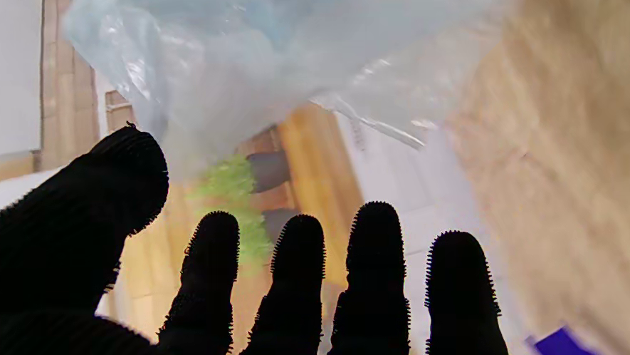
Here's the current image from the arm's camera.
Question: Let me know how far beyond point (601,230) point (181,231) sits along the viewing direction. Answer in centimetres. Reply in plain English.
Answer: Point (181,231) is farther by 21.8 cm.

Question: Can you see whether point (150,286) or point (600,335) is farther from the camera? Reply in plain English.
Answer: Point (150,286).

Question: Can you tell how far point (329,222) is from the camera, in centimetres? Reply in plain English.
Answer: I'd estimate 49.8 cm.

